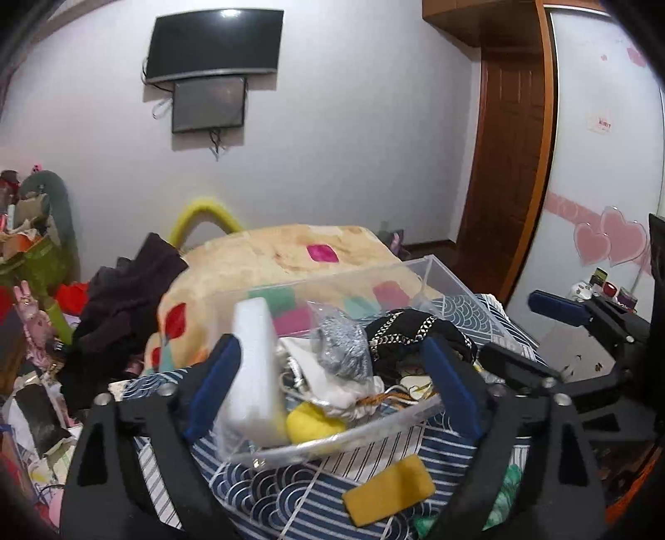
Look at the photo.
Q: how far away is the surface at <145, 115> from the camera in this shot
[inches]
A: The range from the camera to the surface at <145, 115> is 35.3 inches.
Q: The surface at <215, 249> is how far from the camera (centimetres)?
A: The surface at <215, 249> has a depth from the camera of 71.7 centimetres.
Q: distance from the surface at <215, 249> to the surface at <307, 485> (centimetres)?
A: distance from the surface at <215, 249> to the surface at <307, 485> is roughly 69.8 centimetres
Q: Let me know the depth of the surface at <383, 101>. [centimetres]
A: The distance from the camera to the surface at <383, 101> is 142.2 centimetres.
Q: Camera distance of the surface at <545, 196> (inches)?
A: In camera coordinates, the surface at <545, 196> has a depth of 36.5 inches.
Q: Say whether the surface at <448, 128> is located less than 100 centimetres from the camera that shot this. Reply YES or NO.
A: NO
